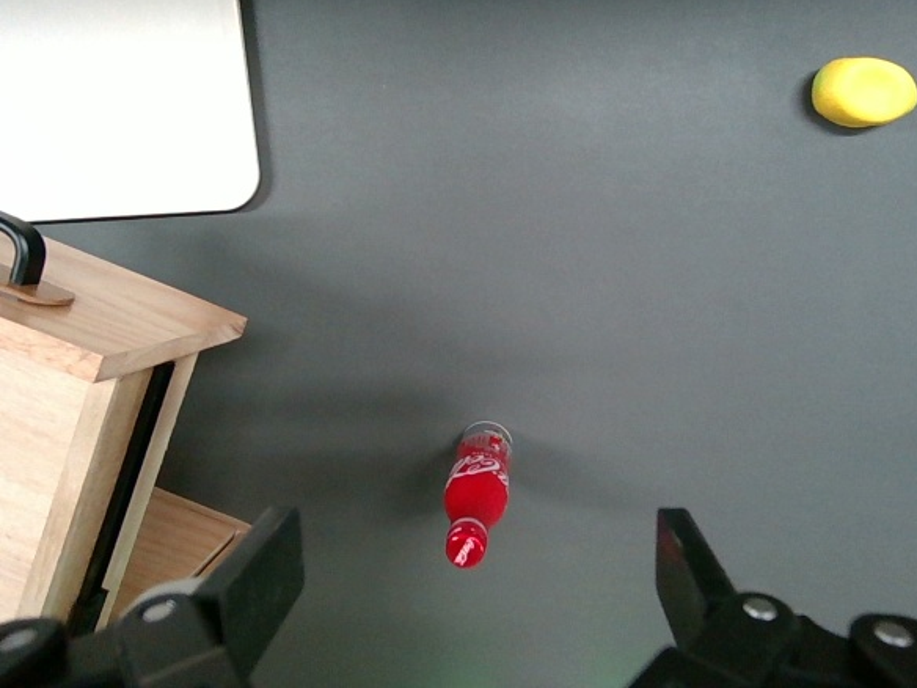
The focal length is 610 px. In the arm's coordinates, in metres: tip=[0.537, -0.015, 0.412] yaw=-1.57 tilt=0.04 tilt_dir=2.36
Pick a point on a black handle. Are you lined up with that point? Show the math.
Black handle: at (29, 247)
Spot straight below the gripper: (514, 296)
Error right in the image ≈ -0.250 m
Error up in the image ≈ 0.066 m
Image right, in the arm's axes = (cos(yaw), sin(yaw)) = (cos(-1.57), sin(-1.57)) = (0.001, -1.000)
Image up, in the arm's axes = (-sin(yaw), cos(yaw)) = (1.000, 0.001)
Move = error right × image right + error up × image up = -0.250 × (0.001, -1.000) + 0.066 × (1.000, 0.001) = (0.066, 0.250) m
New position = tip + move = (0.537, -0.015) + (0.066, 0.250) = (0.603, 0.235) m
Length of the move = √(0.066² + 0.250²) = 0.259 m
Lined up (within 0.02 m)? 0.259 ≥ 0.02, so no
